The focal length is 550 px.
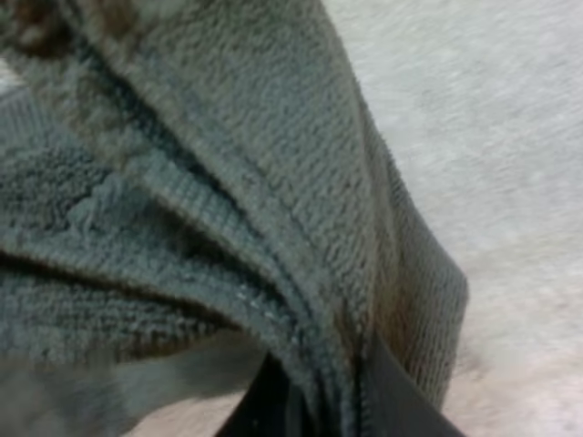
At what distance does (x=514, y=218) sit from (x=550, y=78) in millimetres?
62

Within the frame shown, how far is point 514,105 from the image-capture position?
0.240 meters

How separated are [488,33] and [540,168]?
6.3 centimetres

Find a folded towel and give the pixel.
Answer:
(274, 181)

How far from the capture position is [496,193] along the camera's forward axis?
9.67 inches

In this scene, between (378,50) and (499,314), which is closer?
(378,50)

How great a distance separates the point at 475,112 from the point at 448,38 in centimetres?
3.3

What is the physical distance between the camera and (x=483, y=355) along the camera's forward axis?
25.7 cm

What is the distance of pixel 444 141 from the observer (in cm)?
24.0

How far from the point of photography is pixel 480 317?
25.4 cm

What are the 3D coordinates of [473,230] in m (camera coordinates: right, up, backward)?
(0.076, -0.001, -0.248)

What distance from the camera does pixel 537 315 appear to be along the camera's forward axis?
0.840 feet

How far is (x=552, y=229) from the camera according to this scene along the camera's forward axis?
0.250 m

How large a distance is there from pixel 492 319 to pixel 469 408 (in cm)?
4.4

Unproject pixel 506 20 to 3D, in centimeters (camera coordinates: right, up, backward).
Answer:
(8.5, 8.7, -23.4)

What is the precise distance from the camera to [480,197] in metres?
0.245
